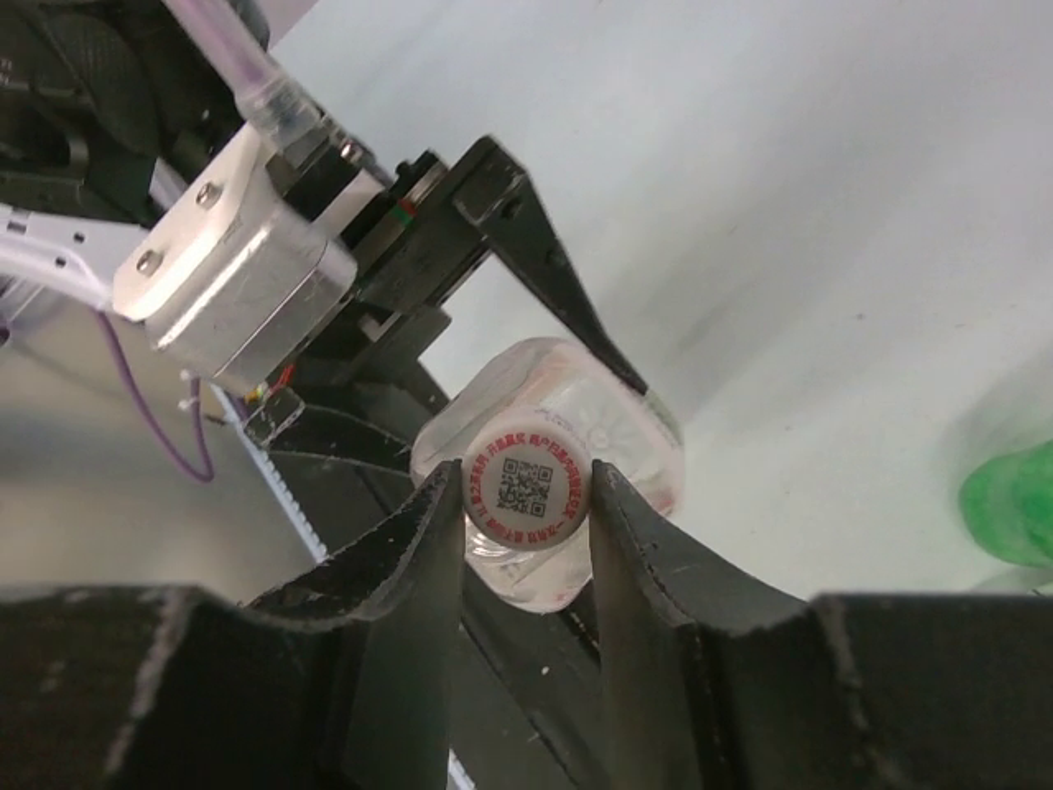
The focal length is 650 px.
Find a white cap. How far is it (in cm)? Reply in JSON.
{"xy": [528, 464], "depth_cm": 13.7}
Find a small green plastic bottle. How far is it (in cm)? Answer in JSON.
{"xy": [1007, 497], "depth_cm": 30.2}
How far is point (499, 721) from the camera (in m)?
0.432
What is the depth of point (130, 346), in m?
0.614
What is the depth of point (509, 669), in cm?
43.9
